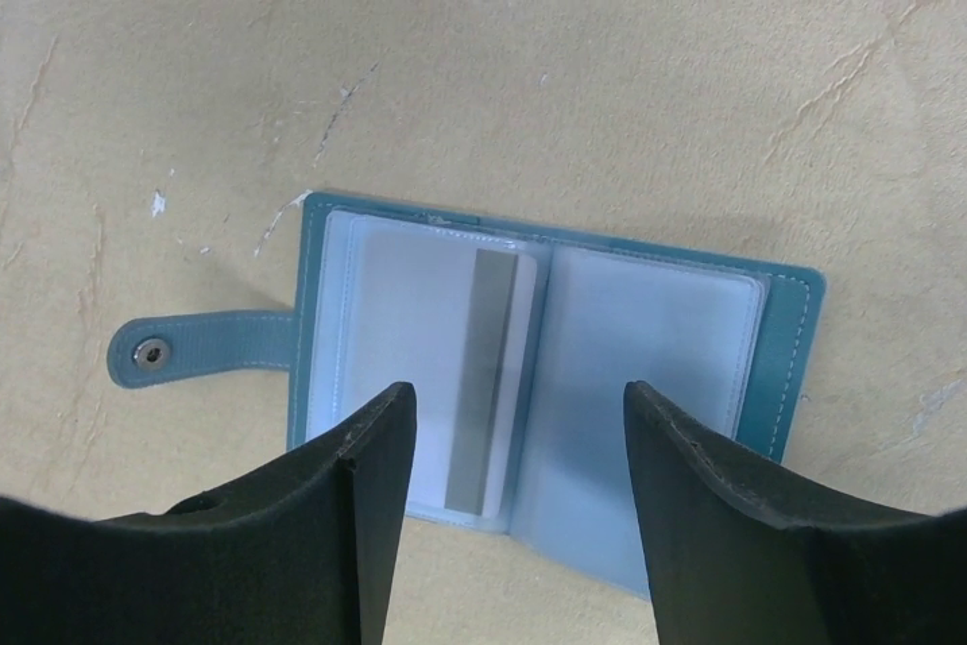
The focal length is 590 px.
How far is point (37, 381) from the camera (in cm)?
22.2
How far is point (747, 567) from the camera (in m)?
0.067
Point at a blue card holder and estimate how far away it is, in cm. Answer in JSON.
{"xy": [507, 313], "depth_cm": 17.7}
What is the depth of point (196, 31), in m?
0.189
